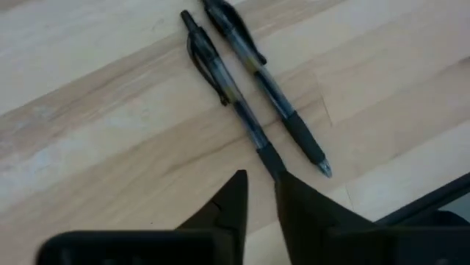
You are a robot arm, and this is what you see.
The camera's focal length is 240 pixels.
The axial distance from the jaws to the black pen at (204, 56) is 4.9 cm.
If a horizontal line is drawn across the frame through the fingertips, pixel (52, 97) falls above it.
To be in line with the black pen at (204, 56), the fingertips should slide 2.9 cm left.
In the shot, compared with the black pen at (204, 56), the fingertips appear lower.
